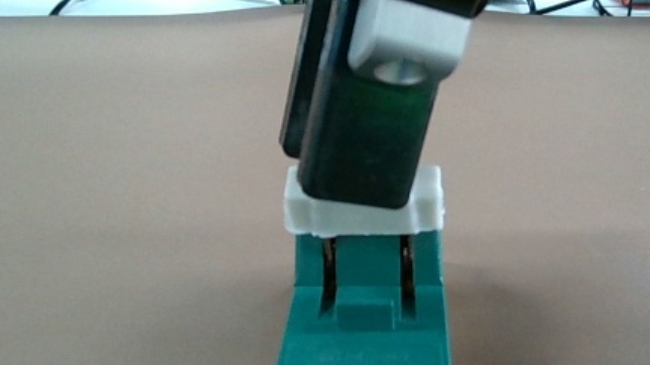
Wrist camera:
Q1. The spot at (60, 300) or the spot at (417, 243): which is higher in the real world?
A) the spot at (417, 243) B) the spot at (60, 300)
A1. A

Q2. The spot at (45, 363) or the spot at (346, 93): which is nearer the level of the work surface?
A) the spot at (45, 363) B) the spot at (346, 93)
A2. A

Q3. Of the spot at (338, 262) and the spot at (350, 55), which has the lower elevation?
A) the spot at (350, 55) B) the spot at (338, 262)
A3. B

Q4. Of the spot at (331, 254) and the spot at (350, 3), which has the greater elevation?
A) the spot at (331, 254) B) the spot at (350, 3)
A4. B

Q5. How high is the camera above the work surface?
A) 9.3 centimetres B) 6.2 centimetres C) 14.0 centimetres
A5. C

